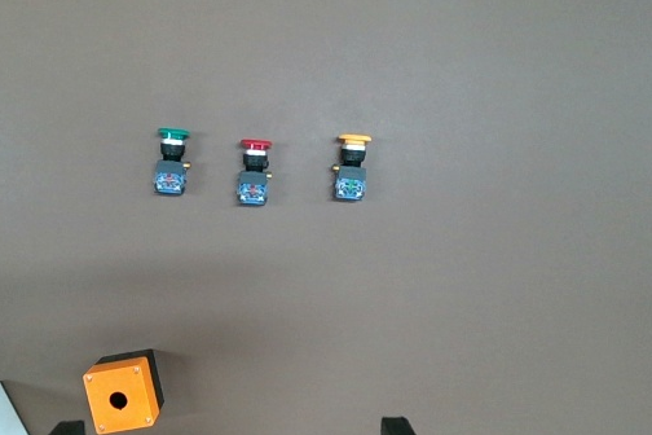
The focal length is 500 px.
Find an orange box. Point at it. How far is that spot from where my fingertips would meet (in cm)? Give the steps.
Where the fingertips would meet: pixel (234, 427), depth ≈ 16.4 cm
Orange box: pixel (124, 392), depth ≈ 59.5 cm
Ahead = object depth - fingertip depth = 59.5 - 16.4 = 43.1 cm
Right of the fingertips ≈ -15.9 cm
Down from the fingertips ≈ 11.6 cm
Total distance = √(ahead² + right² + down²) = √(43.1² + (-15.9)² + 11.6²) = 47.4 cm
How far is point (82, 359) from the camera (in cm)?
65.7
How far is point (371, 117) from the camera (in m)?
0.612
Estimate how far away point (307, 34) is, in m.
0.601
